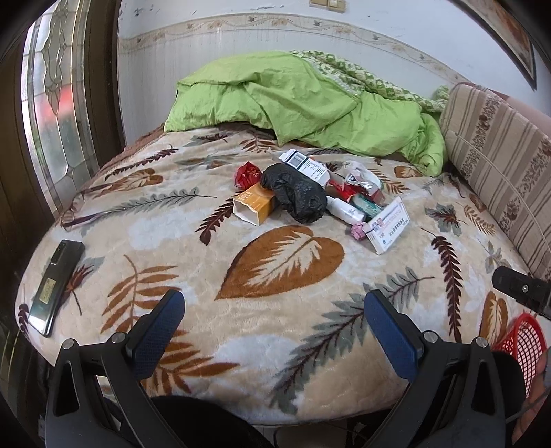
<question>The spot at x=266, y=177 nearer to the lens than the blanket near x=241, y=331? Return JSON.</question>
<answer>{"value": false}</answer>
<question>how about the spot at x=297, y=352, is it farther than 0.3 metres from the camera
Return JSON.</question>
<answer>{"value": false}</answer>
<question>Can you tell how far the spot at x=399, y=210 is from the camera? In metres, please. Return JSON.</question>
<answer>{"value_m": 0.319}</answer>
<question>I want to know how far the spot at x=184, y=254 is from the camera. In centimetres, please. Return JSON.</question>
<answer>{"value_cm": 25.3}</answer>
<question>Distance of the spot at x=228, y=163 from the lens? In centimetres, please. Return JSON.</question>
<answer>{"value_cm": 48.1}</answer>
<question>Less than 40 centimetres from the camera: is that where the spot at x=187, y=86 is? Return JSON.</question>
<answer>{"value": false}</answer>
